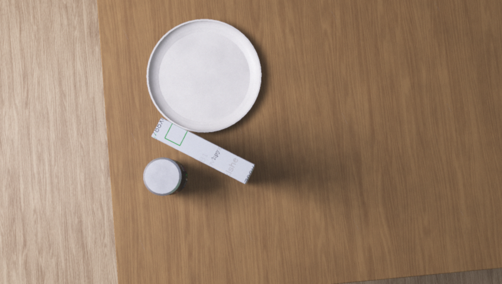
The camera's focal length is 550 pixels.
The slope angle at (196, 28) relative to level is 22°.
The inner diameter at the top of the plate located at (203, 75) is 23.6 cm.
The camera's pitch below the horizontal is 86°.
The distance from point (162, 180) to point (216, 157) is 17.9 cm.
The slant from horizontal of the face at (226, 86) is 0°.
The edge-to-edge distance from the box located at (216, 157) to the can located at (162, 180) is 2.3 cm.
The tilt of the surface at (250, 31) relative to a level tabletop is 0°.
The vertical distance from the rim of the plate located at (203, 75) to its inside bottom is 1.4 cm.
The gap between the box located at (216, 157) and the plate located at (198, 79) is 0.7 cm.
